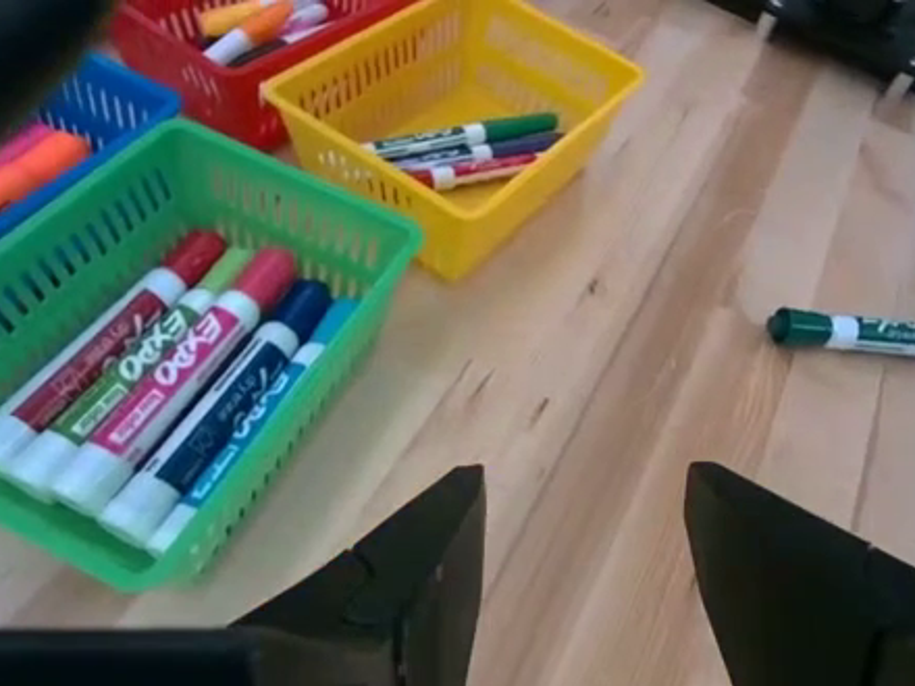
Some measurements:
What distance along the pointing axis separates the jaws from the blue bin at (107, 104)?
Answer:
Roughly 20.2 cm ahead of the tips.
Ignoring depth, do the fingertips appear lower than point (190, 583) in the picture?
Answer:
No.
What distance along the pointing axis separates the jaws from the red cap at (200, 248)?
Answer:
Roughly 17.8 cm ahead of the tips.
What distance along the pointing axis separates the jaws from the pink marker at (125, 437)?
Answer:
Roughly 10.5 cm ahead of the tips.
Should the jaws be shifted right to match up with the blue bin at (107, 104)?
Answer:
No.
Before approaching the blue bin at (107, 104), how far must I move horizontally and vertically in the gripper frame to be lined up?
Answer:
The sideways and vertical offset from the gripper's axis to the blue bin at (107, 104) is 18.7 cm to the left and 6.9 cm up.
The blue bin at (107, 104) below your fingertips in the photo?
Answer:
No.
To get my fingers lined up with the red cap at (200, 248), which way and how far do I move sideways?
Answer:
14.5 cm to the left, more or less.
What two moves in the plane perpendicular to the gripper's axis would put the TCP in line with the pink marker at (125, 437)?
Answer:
Move 14.4 cm to the left and 3.8 cm down.
